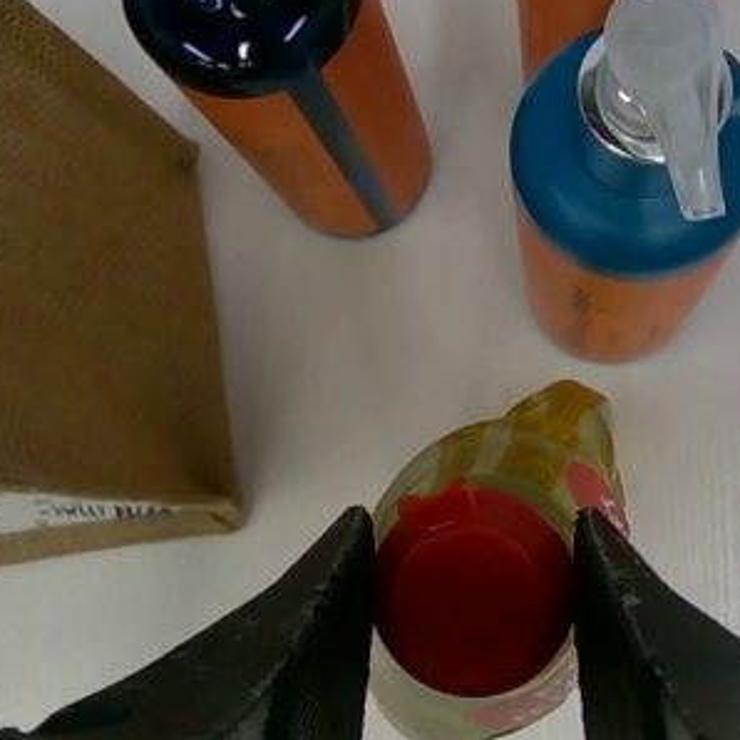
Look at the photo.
### Is the red cap's width under 50 millimetres? (yes/no)
yes

